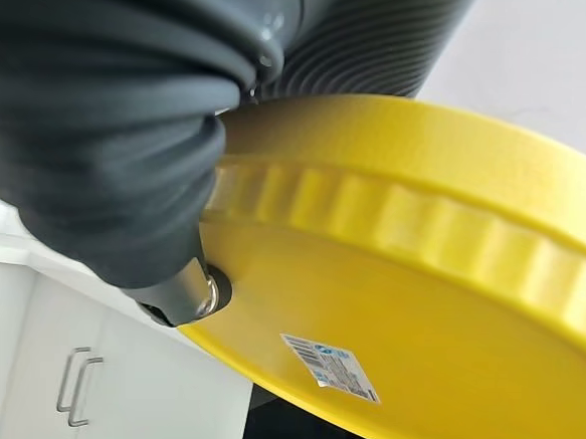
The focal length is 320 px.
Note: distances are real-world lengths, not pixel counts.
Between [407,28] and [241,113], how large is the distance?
0.142 feet

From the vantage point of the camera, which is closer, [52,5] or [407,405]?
[52,5]

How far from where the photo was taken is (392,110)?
0.229ft

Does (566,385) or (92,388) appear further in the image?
(92,388)

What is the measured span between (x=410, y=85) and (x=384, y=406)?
0.493 feet

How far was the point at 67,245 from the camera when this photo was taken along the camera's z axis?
5.9 centimetres

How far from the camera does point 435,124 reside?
0.066 metres

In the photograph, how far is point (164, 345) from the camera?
0.462 metres

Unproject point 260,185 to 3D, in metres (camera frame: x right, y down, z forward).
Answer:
(-0.007, -0.008, 0.072)

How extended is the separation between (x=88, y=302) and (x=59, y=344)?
109mm

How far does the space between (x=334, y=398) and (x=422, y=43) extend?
18.1cm

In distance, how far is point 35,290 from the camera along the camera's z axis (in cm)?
67.3

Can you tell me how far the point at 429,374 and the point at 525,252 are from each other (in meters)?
0.077

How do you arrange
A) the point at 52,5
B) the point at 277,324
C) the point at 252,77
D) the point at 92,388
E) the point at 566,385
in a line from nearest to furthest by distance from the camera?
the point at 52,5 < the point at 252,77 < the point at 566,385 < the point at 277,324 < the point at 92,388

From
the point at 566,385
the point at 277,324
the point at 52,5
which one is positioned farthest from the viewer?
the point at 277,324

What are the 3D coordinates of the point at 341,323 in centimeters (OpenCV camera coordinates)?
(1.7, 3.8, 11.1)

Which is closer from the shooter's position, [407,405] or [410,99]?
[410,99]

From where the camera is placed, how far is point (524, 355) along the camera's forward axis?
0.080m

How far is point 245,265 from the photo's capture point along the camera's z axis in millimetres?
104

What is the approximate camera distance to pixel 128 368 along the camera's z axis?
48.5cm

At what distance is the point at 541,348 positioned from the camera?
7.5 centimetres

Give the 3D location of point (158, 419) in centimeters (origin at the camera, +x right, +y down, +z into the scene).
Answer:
(-19.5, 28.9, 43.3)
